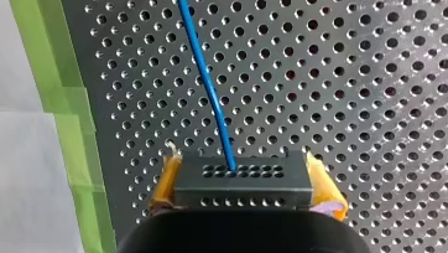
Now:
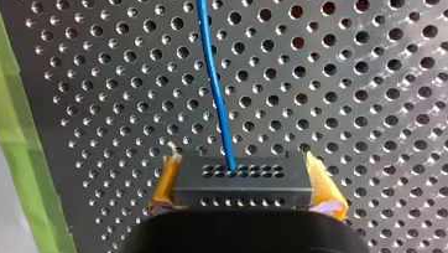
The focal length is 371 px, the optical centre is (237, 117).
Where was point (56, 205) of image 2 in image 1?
[111, 238]
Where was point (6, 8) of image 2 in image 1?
[91, 85]
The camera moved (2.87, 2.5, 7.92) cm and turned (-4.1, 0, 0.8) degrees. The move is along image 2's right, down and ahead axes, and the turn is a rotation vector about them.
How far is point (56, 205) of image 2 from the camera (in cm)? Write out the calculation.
In image 1: (111, 238)
Lens distortion: small
Corrected for the turn = (111, 238) rotated by (4.1, 0, -0.8) degrees = (115, 211)
Shift in x = 115 - 56 = 59 px
Pixels from centre = 115 - 237 = -122 px
Depth = (focal length * move right - pixels from centre * move ahead) / shift = (371 * 2.87 - (-122) * 7.92) / 59 = (1064.77 - (-966.24)) / 59 = 2031.01 / 59 = 34.4 cm
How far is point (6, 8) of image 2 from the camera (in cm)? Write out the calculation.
In image 1: (91, 85)
Lens distortion: small
Corrected for the turn = (91, 85) rotated by (4.1, 0, -0.8) degrees = (89, 60)
Shift in x = 89 - 6 = 83 px
Pixels from centre = 89 - 237 = -148 px
Depth = (focal length * move right - pixels from centre * move ahead) / shift = (371 * 2.87 - (-148) * 7.92) / 83 = (1064.77 - (-1172.16)) / 83 = 2236.93 / 83 = 27.0 cm
